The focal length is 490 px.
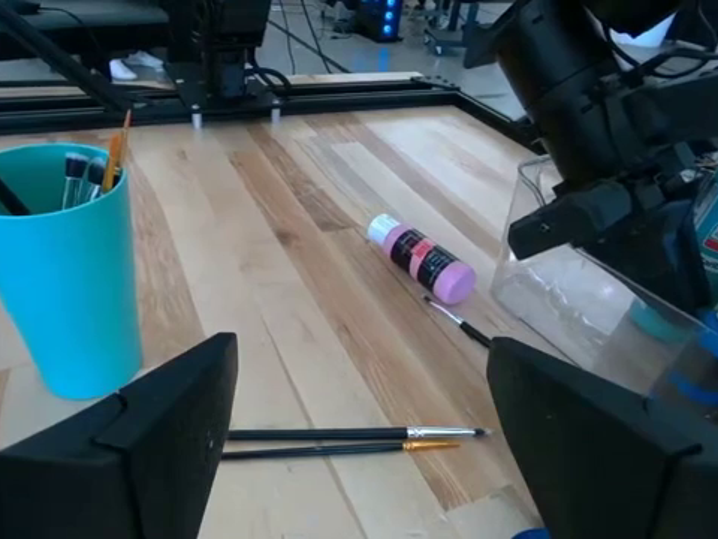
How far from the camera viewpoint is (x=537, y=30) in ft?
0.92

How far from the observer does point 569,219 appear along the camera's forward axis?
256 millimetres

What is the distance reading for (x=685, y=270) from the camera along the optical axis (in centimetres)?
28.4

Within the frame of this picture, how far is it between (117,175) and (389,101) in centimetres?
59.1

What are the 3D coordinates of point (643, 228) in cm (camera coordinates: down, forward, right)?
(-2.2, 27.0, 15.0)

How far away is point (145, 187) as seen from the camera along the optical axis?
1.551ft

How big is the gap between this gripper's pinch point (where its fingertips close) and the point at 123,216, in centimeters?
17.6

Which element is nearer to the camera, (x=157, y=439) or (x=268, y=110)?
(x=157, y=439)

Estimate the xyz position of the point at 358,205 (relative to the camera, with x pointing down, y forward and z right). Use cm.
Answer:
(-6.5, 49.8, -0.2)

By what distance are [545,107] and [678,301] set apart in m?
0.13

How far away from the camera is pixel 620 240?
28.3cm

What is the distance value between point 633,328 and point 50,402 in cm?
35.5

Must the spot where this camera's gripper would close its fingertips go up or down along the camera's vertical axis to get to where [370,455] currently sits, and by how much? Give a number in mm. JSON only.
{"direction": "down", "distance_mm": 86}

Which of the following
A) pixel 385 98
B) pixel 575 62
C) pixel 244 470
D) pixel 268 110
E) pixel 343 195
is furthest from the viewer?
pixel 385 98

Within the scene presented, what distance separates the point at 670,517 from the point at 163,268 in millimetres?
371

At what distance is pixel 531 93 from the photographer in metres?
0.29

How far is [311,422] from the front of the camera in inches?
11.19

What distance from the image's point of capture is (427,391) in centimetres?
31.7

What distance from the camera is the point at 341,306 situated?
1.216ft

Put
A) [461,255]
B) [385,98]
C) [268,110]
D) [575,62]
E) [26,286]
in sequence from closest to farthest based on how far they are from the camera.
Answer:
[26,286], [575,62], [461,255], [268,110], [385,98]

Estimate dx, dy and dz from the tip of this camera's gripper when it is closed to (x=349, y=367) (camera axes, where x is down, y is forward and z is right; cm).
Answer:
(4.6, 21.3, -0.8)

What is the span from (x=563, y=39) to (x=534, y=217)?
0.10 metres

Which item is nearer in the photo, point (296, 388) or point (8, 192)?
point (8, 192)

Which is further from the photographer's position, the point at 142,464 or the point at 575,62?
the point at 575,62

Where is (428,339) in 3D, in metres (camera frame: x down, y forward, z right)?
(0.050, 0.356, 0.049)

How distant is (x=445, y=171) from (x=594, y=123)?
320 mm

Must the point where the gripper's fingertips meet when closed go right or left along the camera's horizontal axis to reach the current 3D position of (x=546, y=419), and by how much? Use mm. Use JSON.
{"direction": "right", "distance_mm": 31}
